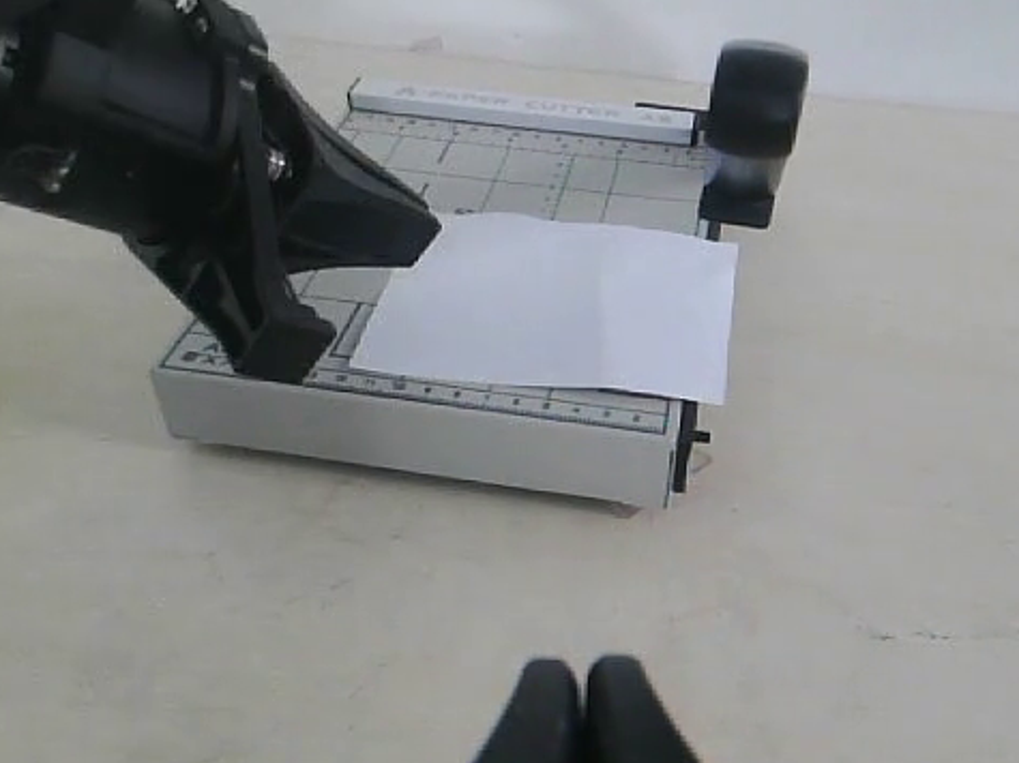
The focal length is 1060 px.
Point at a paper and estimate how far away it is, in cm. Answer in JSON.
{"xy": [563, 303], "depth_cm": 38.9}
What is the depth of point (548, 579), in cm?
34.4
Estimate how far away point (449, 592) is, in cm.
33.9
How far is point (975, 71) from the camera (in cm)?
60.1
